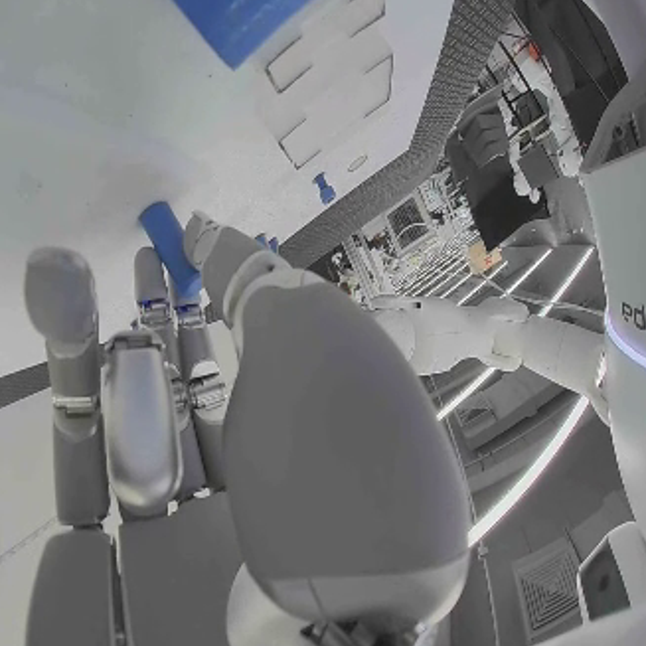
How distant is the small blue peg at 168,243 from pixel 354,133? A rough figure will do. Spell it out.
fifteen centimetres
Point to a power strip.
not in frame
Straight-line distance, pixel 441,105 to pixel 107,149? A rough figure will do. Spell it out.
thirty-two centimetres
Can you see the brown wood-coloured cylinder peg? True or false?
false
Determine whether pixel 323,80 or pixel 30,378 is closer to the camera.
pixel 323,80
